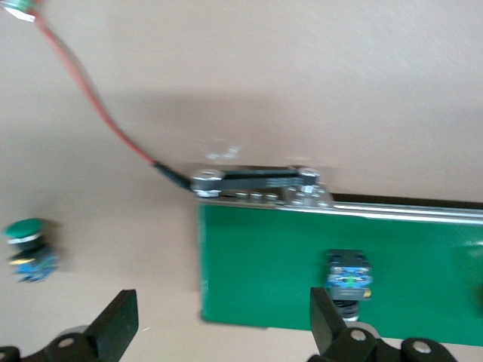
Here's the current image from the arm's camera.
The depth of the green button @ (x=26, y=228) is 0.368m.
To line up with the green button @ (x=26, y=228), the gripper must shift left.
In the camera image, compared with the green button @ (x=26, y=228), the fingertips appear lower.
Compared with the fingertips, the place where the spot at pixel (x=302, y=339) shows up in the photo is lower.
